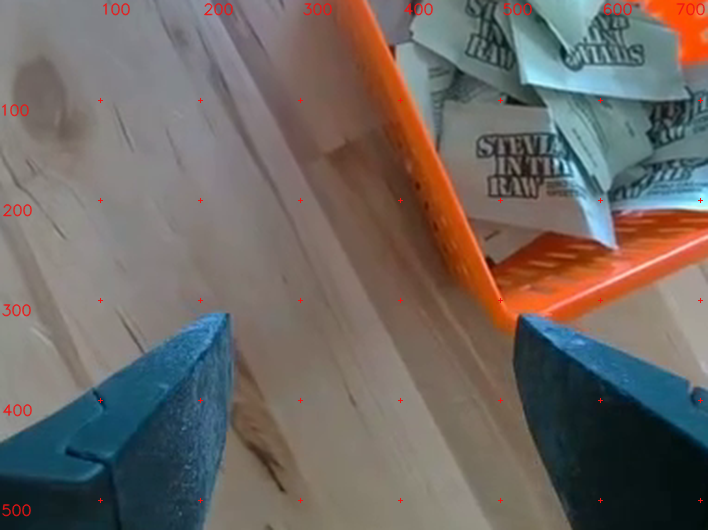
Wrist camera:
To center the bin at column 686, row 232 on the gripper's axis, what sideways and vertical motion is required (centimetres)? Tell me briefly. Roughly 8.2 cm to the right and 0.2 cm up.
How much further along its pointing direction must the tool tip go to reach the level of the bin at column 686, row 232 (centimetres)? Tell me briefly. 4.8 cm.
